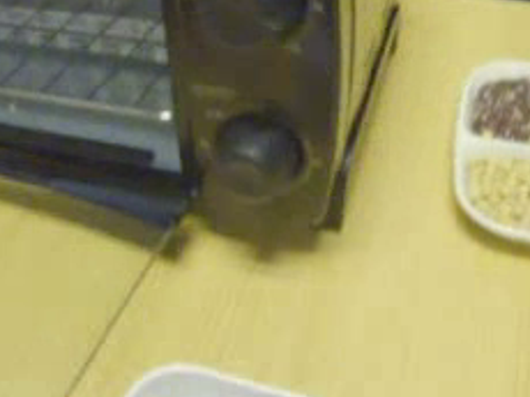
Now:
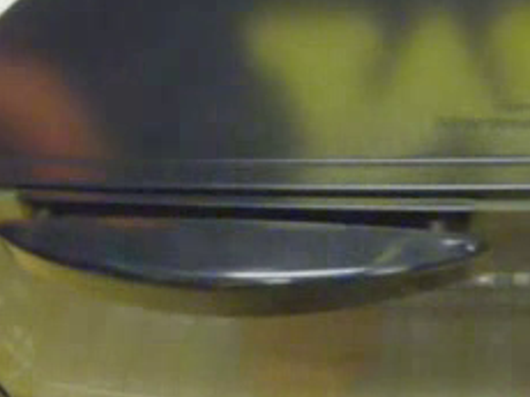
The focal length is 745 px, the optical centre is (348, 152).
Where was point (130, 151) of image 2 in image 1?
out of view
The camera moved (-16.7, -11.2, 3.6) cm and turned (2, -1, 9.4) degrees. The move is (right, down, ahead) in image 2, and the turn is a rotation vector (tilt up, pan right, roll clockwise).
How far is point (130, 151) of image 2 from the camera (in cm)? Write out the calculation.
In image 1: out of view, so can't triangulate
Estimated depth ≈ 21.8 cm
